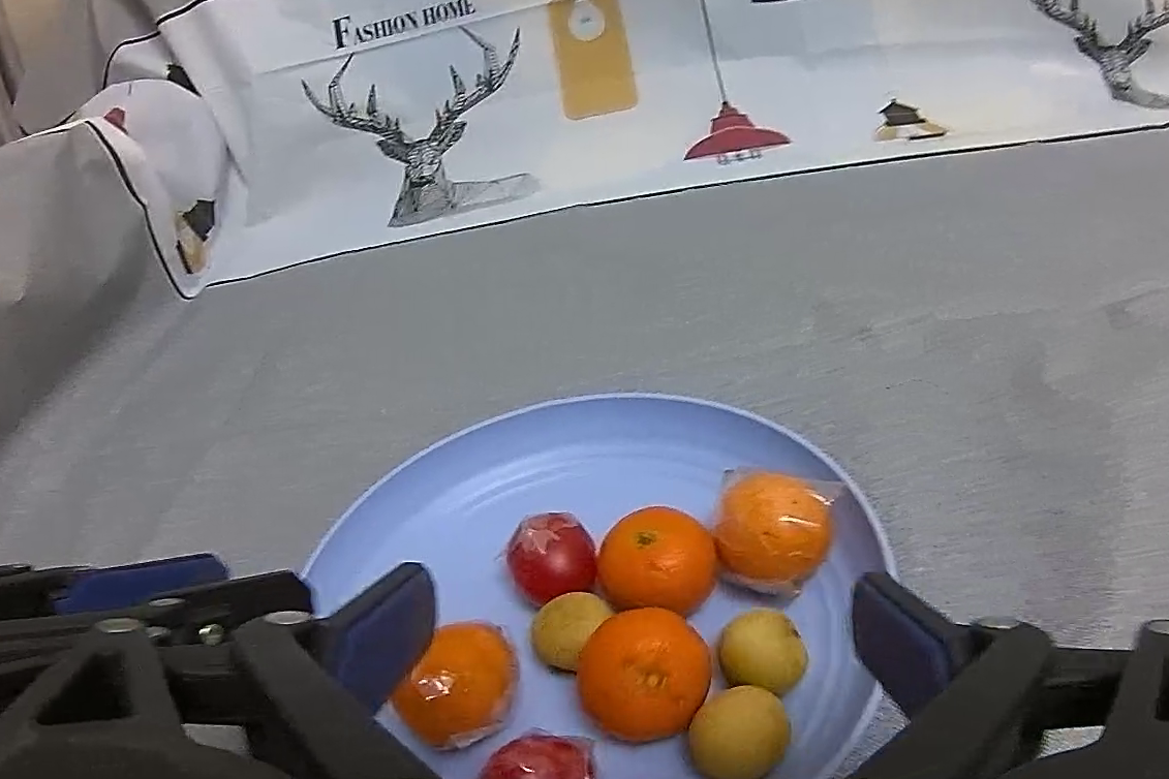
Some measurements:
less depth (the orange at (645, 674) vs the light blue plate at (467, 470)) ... The orange
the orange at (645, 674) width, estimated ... 3.7 cm
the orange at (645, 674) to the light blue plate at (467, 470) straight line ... 13.2 cm
